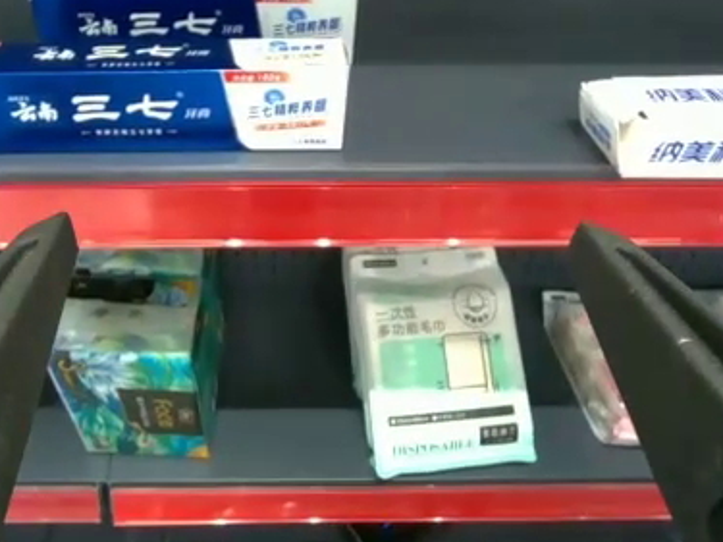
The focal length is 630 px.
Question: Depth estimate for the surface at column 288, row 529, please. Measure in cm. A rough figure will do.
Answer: Estimated at 99cm.

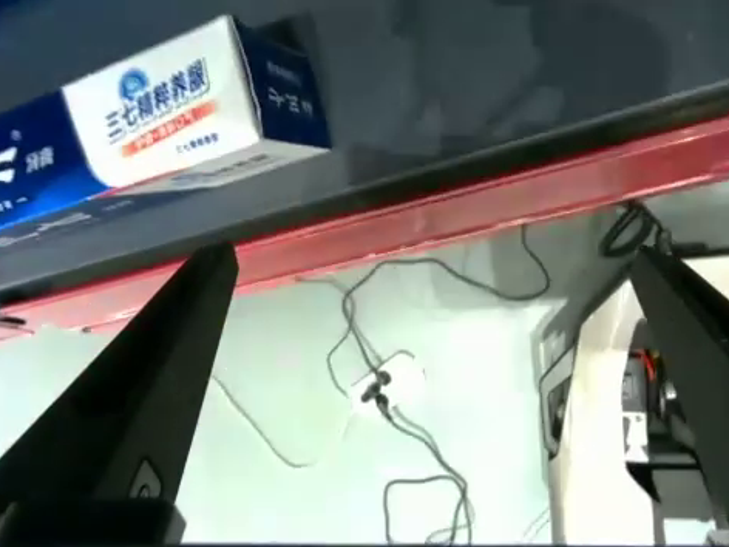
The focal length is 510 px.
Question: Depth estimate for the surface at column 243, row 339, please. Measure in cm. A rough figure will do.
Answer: Estimated at 129cm.

